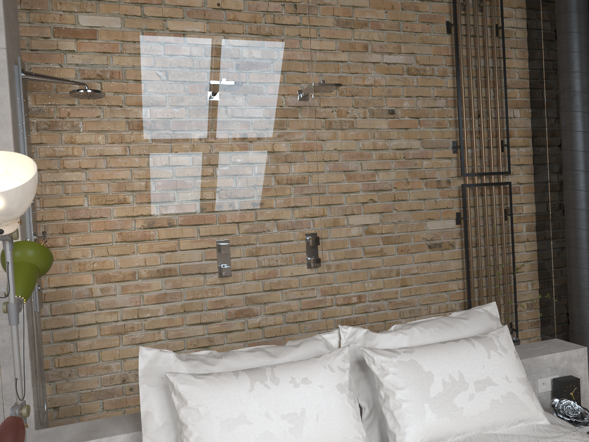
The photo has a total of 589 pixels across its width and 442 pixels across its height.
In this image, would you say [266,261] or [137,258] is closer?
[137,258]

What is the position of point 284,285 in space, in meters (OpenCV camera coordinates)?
(-0.05, 0.31, 2.42)

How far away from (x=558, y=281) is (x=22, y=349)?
373cm

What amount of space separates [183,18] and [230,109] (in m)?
0.44

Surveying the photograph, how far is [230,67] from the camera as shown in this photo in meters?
2.32

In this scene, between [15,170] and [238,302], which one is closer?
[15,170]

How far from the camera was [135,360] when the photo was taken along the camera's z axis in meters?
2.20

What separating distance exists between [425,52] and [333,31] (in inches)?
20.3

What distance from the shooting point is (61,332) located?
2111 mm

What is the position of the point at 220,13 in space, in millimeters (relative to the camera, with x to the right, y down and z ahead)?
(-337, -938, 2308)

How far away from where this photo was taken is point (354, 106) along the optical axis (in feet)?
8.28

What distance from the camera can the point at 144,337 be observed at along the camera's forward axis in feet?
7.27

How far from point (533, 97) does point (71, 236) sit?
98.9 inches

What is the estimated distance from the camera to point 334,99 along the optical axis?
2487 mm

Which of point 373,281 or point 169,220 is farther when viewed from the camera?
point 373,281

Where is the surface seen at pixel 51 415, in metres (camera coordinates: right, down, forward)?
(-1.00, 0.80, 2.10)

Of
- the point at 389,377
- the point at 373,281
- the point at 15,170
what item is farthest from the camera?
the point at 373,281

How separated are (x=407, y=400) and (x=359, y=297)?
67 cm

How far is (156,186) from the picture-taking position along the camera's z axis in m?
2.23

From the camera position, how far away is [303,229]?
2444 mm

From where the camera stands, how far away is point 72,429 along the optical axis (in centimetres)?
208

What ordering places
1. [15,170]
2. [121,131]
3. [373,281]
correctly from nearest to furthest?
[15,170]
[121,131]
[373,281]

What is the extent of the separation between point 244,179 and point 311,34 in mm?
777
